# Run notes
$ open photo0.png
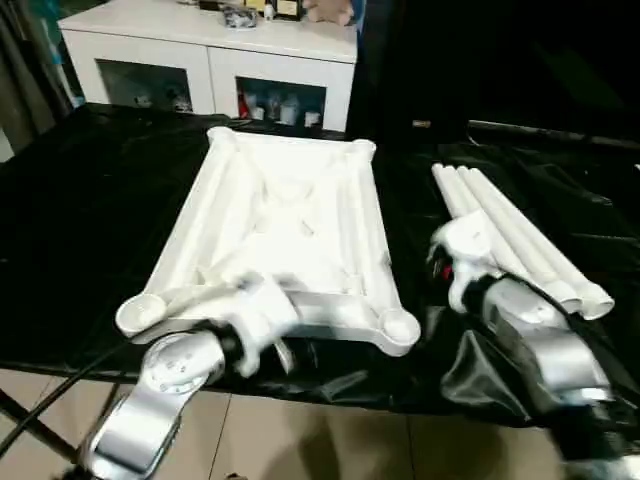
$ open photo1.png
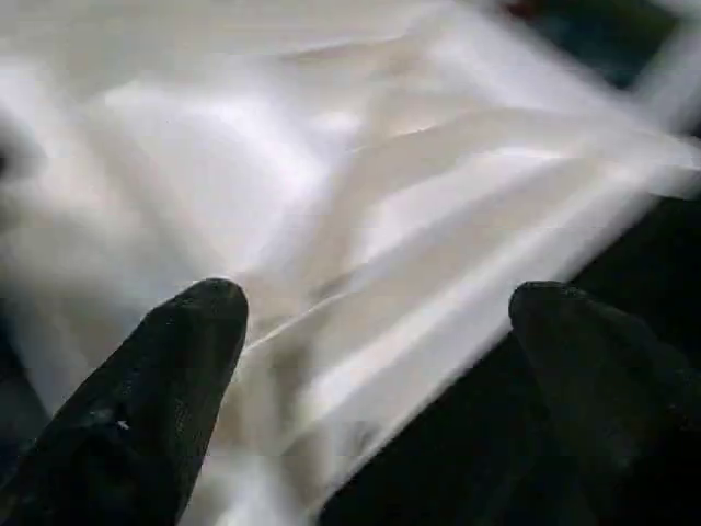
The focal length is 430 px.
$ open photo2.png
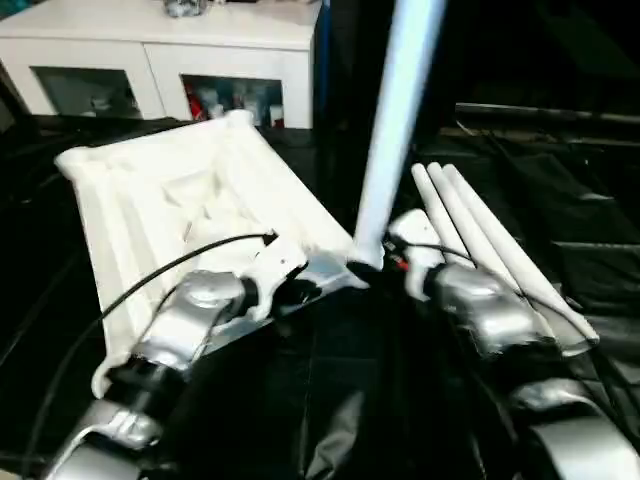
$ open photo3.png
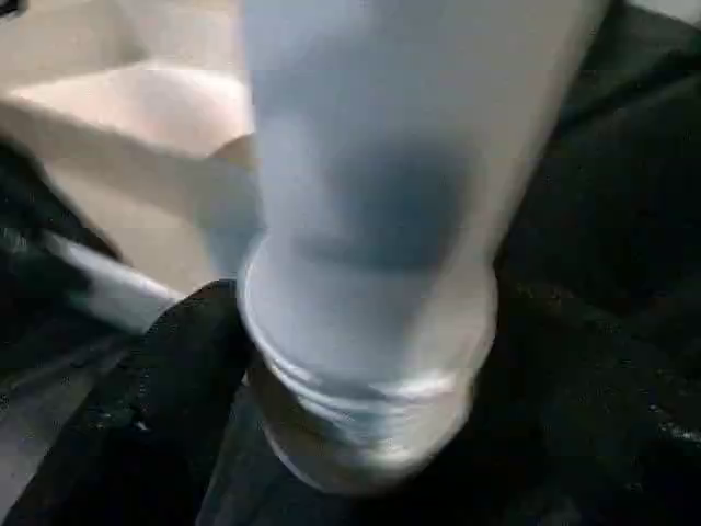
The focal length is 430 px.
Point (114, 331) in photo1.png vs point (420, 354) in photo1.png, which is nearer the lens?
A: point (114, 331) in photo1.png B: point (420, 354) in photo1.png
A: point (114, 331) in photo1.png
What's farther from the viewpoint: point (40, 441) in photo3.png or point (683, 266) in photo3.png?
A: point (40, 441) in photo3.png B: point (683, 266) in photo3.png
B: point (683, 266) in photo3.png
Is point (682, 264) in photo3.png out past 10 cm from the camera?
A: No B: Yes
B: Yes
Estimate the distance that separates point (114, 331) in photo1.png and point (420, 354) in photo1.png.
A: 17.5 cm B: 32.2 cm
A: 17.5 cm
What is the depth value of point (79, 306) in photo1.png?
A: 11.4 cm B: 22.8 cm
B: 22.8 cm
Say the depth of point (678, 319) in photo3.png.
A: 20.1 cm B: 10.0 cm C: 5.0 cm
A: 20.1 cm
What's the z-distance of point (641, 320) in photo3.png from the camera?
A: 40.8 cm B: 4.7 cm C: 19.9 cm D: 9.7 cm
C: 19.9 cm
